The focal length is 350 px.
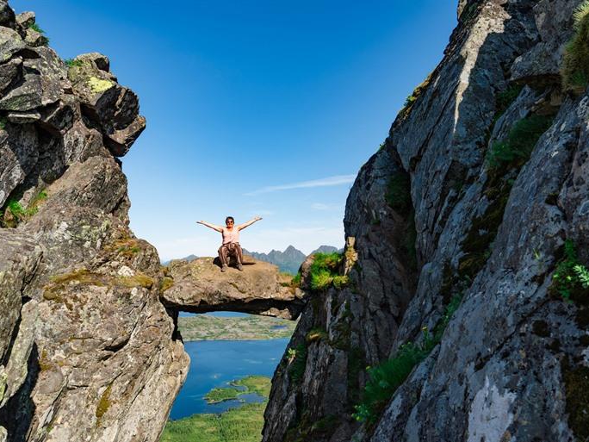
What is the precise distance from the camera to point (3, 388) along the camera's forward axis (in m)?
8.49

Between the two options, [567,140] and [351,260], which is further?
[351,260]

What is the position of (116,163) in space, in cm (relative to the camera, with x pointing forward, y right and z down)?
(2122, -1072, -348)

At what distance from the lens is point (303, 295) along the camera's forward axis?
20651 mm

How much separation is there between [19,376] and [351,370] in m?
11.3

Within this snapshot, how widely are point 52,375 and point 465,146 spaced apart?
57.4 feet

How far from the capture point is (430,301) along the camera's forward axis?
934 centimetres

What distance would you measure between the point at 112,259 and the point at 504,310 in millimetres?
17112

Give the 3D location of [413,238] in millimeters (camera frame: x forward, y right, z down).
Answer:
(15212, 5214, 753)

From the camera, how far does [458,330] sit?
5.98m

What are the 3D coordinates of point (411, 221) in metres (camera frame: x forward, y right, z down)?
(15.96, 5.35, 0.00)

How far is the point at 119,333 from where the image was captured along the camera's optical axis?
15393 millimetres

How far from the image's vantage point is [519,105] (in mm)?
9887

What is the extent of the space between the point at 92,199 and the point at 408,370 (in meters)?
17.7

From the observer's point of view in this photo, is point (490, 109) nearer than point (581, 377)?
No

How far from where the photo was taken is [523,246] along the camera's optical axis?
537 centimetres

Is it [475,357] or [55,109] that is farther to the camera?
[55,109]

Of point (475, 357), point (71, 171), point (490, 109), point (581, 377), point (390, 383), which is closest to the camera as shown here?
point (581, 377)

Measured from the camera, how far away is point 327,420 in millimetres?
14080

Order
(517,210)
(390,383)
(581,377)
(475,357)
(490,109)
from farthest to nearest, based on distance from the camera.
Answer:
(490,109), (390,383), (517,210), (475,357), (581,377)

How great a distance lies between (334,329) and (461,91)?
36.7 ft

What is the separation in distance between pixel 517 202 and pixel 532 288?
79.4 inches

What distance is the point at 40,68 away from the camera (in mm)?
17115
